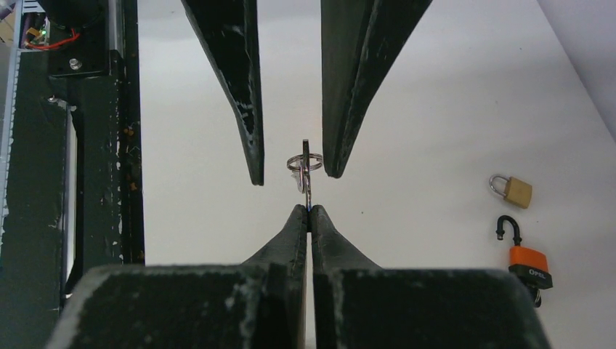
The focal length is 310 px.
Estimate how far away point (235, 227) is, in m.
0.376
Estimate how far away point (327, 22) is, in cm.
12.2
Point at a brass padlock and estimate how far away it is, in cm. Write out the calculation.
Pixel: (516, 194)
Opposite edges: (489, 180), (530, 197)
Span in the image = √((530 - 489)² + (197 - 180)²) = 44 px
Real span ≈ 5.8 cm
Depth = focal length · real span / span in the image = 310 · 5.8 / 44 = 40.9 cm
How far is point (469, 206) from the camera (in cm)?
42.2
